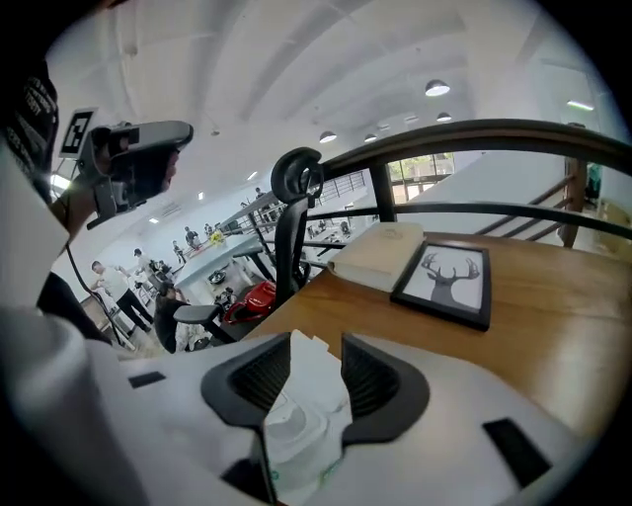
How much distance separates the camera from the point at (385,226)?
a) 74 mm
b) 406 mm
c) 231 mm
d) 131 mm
b
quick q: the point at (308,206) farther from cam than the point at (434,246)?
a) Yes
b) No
a
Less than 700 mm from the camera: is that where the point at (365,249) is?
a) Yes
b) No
a
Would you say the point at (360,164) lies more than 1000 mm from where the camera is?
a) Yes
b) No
b
